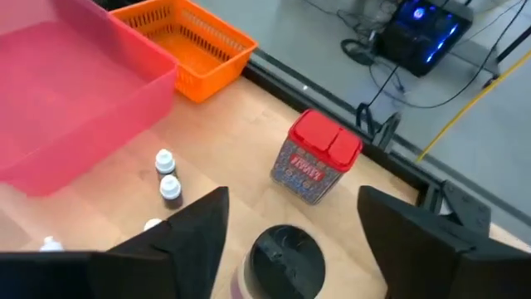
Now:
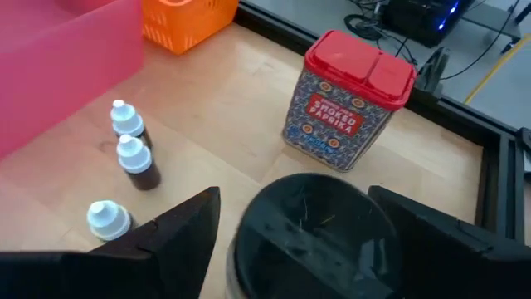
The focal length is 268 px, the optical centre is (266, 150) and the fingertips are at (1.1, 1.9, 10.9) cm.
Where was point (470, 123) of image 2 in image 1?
[410, 173]
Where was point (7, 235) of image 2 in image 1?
[81, 236]
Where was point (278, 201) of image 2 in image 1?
[273, 236]
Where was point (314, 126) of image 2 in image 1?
[293, 172]
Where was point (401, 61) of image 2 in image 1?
[354, 136]
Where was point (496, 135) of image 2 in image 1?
[427, 184]
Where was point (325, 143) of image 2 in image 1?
[300, 184]
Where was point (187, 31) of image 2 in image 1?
[207, 89]
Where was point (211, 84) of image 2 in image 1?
[220, 129]
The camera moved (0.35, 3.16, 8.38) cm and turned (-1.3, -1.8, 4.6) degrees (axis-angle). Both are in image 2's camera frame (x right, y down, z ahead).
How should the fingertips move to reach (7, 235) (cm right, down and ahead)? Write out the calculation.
Same point in image 1: (81, 236)
Lens distortion: small
Without the rotation = (81, 236) rotated by (1.3, 1.8, -4.6) degrees = (101, 241)
Parallax in x = 101 - 7 = 94 px
Pixels from centre = 101 - 266 = -165 px
Depth = (focal length · move right - pixels from centre · move ahead) / parallax = (268 · 0.35 - (-165) · 8.38) / 94 = (93.8 - (-1382.7)) / 94 = 1476.5 / 94 = 15.7 cm
Right of the camera ≈ -15.4 cm
Down from the camera ≈ 5.0 cm
From the fingertips = (right, down, depth) - fingertips = (-15.4, 5.0, 15.7) - (1.1, 1.9, 10.9) = (-16.5, 3.1, 4.8) cm
Between the fingers? no
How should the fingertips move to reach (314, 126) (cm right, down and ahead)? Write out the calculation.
Same point in image 1: (293, 172)
Lens distortion: small
Without the rotation = (293, 172) rotated by (1.3, 1.8, -4.6) degrees = (303, 163)
Parallax in y = 163 - 126 = 37 px
Pixels from centre = 163 - 150 = 13 px
Depth = (focal length · move down - pixels from centre · move ahead) / parallax = (268 · 3.16 - 13 · 8.38) / 37 = (846.88 - 108.94) / 37 = 737.94 / 37 = 19.9 cm
Right of the camera = (x - centre x) · depth / focal length = (314 - 266) · 19.9 / 268 = 3.6 cm
Down from the camera = (y - centre y) · depth / focal length = (126 - 150) · 19.9 / 268 = -1.8 cm
From the fingertips = (right, down, depth) - fingertips = (3.6, -1.8, 19.9) - (1.1, 1.9, 10.9) = (2.5, -3.7, 9.0) cm
Between the fingers? no
